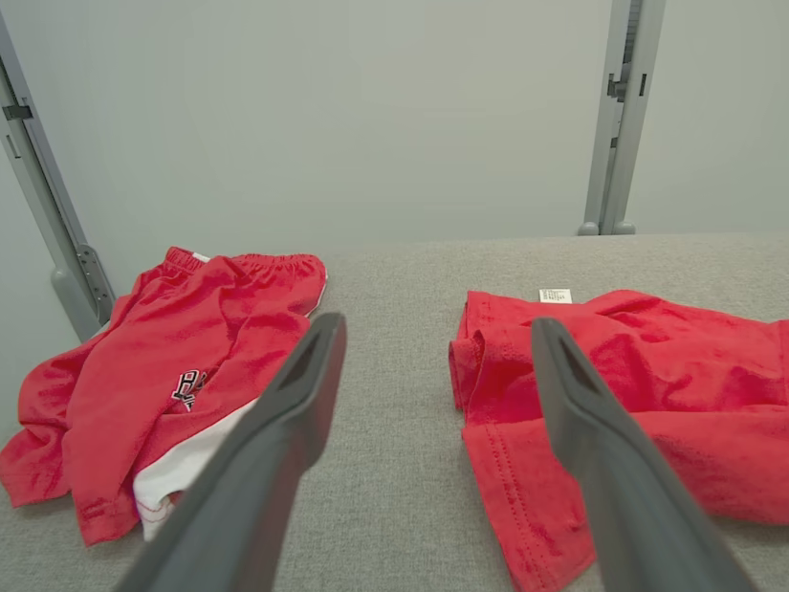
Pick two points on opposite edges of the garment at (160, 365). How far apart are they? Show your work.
True span ≈ 25.1 cm
Opposite edges: (31, 502), (265, 256)
Span in the image = sqrt((265 - 31)^2 + (502 - 256)^2) = 340 px
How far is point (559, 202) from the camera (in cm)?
87.5
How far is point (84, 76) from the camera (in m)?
0.750
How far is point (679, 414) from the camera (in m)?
0.225
